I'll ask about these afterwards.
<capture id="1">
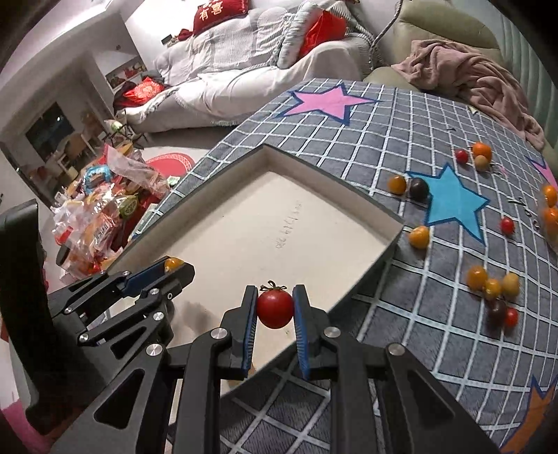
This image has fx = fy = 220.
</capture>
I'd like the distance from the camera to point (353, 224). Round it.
Roughly 0.20 m
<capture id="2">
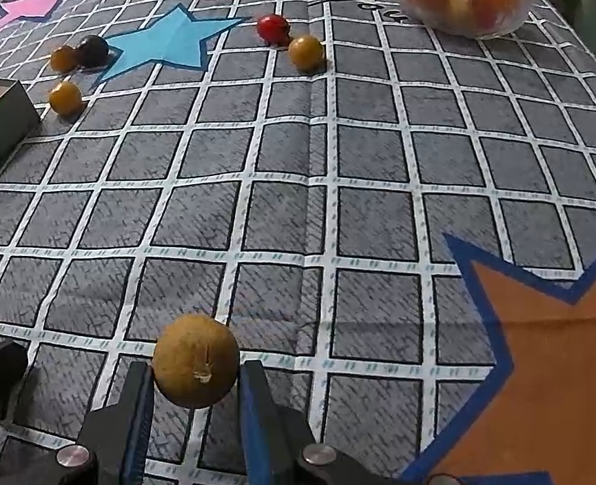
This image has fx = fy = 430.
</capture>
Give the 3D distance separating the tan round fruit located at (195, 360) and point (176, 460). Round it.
Roughly 0.05 m
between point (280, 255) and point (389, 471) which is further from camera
Point (280, 255)
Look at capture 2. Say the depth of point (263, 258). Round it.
Roughly 0.17 m
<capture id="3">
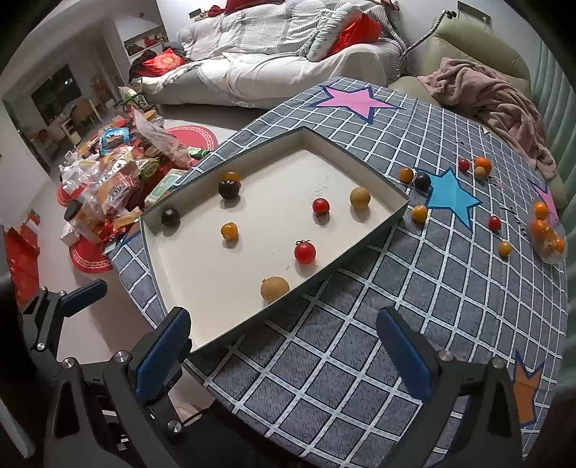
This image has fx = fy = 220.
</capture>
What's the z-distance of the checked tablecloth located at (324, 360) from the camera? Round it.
Roughly 0.18 m
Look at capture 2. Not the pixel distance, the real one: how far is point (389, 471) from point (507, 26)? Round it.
Roughly 0.29 m
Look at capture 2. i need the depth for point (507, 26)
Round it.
Roughly 0.25 m
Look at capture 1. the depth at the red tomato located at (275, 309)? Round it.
Roughly 0.10 m
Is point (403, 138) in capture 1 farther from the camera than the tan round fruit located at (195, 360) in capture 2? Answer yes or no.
Yes
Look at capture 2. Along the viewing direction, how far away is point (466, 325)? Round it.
Roughly 0.15 m
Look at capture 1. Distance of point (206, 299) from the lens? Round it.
Roughly 0.20 m
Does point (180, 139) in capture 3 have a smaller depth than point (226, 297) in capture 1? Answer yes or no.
No
